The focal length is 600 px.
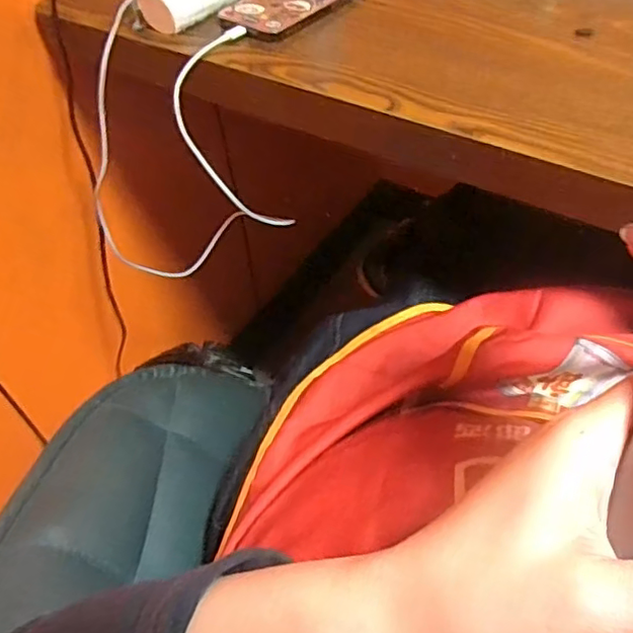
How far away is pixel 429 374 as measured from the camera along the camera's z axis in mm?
394

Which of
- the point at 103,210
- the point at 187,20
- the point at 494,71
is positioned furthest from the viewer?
the point at 103,210

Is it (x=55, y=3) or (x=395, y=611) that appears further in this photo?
(x=55, y=3)

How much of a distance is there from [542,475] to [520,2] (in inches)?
20.88

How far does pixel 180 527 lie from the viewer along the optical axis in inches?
18.94

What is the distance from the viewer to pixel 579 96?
429 mm

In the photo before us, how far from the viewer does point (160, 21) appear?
0.51 meters

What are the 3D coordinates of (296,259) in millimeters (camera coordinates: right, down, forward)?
(-33, -104, 1100)

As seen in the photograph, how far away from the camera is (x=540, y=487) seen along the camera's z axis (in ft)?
0.53

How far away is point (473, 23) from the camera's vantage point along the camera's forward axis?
0.52 meters

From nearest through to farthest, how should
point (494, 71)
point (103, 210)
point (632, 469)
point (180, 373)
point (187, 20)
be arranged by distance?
1. point (632, 469)
2. point (494, 71)
3. point (187, 20)
4. point (180, 373)
5. point (103, 210)

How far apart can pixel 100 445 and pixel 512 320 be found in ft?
1.10

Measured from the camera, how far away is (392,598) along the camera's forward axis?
0.17 meters

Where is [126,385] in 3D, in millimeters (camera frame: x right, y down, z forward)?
(-156, 57, 526)

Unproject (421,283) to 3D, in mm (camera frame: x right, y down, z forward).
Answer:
(197, -62, 1093)

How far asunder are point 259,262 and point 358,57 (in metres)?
0.57

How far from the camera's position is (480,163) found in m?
0.41

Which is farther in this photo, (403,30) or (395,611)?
(403,30)

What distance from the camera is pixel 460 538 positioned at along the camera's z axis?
6.63 inches

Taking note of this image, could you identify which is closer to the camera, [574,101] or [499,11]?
[574,101]

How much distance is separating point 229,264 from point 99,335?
9.21 inches

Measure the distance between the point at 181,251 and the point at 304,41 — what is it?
0.985 feet

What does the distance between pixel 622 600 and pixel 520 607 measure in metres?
0.03
